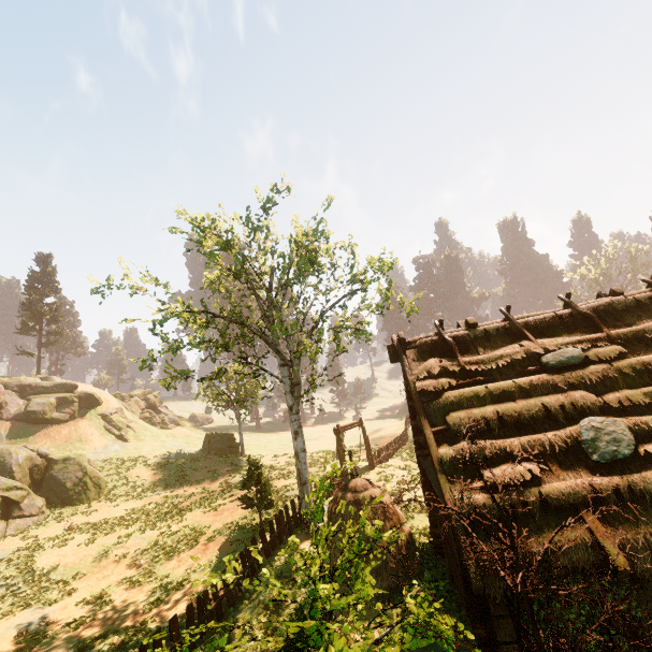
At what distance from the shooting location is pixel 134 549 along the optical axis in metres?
18.1

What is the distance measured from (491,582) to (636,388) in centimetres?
534

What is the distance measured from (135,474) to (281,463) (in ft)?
42.5

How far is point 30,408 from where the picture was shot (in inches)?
1274

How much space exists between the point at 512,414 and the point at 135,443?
4136 cm

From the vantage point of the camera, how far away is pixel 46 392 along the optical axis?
116 ft

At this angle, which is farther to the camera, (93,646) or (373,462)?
(373,462)

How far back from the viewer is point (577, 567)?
5.41 metres

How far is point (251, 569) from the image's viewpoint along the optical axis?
1302 cm

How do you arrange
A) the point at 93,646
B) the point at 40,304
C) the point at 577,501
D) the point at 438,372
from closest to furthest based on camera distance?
1. the point at 577,501
2. the point at 438,372
3. the point at 93,646
4. the point at 40,304

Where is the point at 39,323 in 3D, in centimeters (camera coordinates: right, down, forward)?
(-3501, -15, 4166)

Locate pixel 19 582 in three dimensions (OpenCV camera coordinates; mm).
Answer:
(-14438, 12141, 15808)

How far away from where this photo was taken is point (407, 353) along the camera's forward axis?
403 inches

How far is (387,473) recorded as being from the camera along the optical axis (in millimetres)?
23991

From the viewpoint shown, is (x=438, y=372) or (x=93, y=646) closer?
(x=438, y=372)

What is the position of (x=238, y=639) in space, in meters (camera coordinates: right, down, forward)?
(-2.63, 9.49, 10.14)

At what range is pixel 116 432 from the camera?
38070 mm

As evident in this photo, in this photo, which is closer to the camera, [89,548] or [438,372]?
[438,372]

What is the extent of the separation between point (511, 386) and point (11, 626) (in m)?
20.2

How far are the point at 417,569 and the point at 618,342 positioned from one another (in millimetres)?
8951

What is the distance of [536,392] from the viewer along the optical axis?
7.97 metres

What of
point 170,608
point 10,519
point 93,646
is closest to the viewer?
point 93,646

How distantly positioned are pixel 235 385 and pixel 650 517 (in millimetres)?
32974
